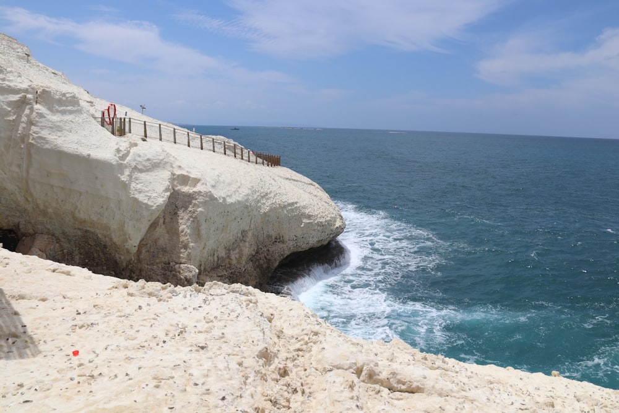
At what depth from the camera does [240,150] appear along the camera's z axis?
27.3m

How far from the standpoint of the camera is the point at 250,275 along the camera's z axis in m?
19.5

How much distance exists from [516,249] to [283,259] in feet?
51.5

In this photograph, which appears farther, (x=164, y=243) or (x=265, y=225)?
(x=265, y=225)

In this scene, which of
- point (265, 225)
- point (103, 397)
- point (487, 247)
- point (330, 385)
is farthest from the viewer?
point (487, 247)

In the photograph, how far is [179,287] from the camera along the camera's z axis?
1116 cm

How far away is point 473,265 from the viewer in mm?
25094

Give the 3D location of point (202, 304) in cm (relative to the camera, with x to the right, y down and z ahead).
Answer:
(-256, 234, 1015)

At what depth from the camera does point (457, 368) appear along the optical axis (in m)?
10.3

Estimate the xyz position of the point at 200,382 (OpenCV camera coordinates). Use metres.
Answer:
(-1.84, 2.98, 7.18)

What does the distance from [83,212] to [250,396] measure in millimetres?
10695

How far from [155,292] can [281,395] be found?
4617 millimetres

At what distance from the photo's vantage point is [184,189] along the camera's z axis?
54.0 feet

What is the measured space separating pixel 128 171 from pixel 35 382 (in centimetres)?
964

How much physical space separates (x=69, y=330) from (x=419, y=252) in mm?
22220

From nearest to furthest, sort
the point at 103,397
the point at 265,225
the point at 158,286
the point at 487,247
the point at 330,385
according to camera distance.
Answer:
the point at 103,397
the point at 330,385
the point at 158,286
the point at 265,225
the point at 487,247

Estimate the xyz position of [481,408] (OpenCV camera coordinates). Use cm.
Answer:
(335, 393, 830)

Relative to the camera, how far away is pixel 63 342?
799 centimetres

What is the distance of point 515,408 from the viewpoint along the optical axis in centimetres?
867

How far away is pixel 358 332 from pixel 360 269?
23.8ft

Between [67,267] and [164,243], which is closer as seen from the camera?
[67,267]

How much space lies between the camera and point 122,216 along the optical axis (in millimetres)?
15180
